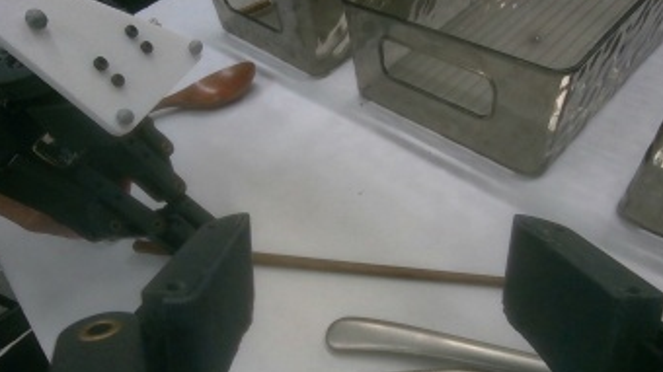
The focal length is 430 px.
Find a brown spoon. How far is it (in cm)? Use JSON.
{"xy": [221, 88], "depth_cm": 34.0}
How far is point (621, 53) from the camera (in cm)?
24.1
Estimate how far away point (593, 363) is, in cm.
7.3
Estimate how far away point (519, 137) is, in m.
0.237
